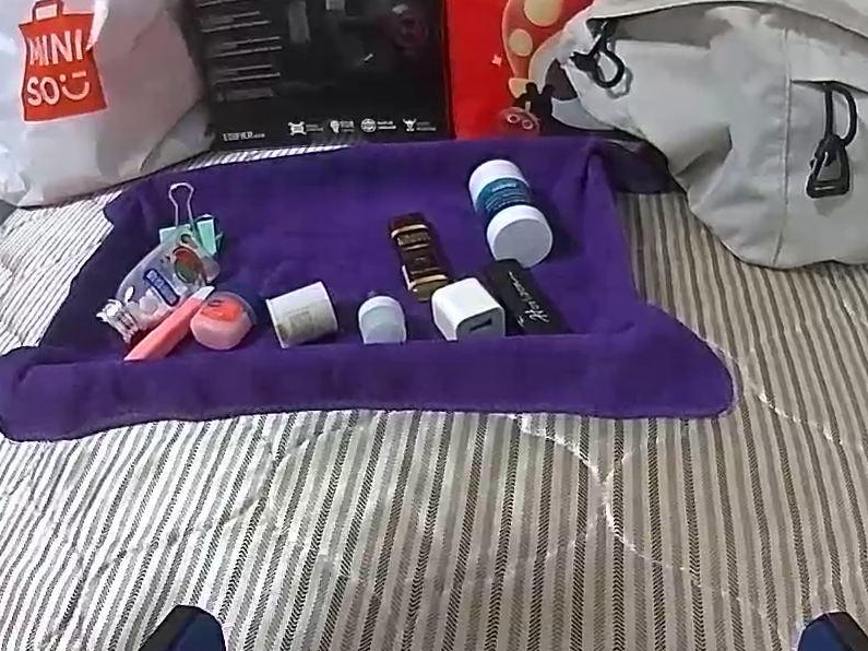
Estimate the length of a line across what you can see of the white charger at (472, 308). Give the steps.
Actual span ≈ 3.5 cm
Edges: (432, 313), (500, 305)
Span in pixels = sqrt((500 - 432)^2 + (313 - 305)^2) = 68 px
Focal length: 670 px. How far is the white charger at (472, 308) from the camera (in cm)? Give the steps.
Depth = focal length * actual span / span in pixels = 670 * 3.5 / 68 = 34.5 cm
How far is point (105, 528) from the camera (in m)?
0.280
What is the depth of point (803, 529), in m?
0.275
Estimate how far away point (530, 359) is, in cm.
30.1
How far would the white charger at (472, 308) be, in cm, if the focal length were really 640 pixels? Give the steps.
Depth = focal length * actual span / span in pixels = 640 * 3.5 / 68 = 32.9 cm
